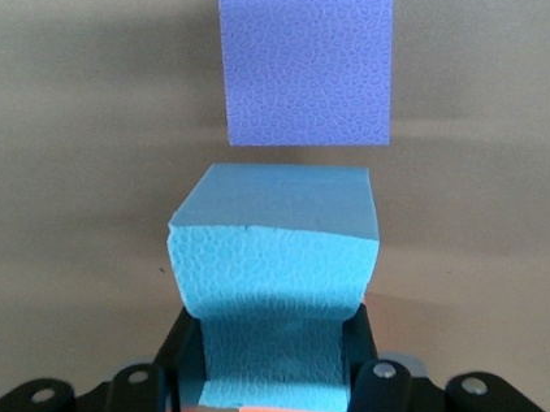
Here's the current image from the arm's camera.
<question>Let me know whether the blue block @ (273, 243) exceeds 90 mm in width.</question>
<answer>No.</answer>
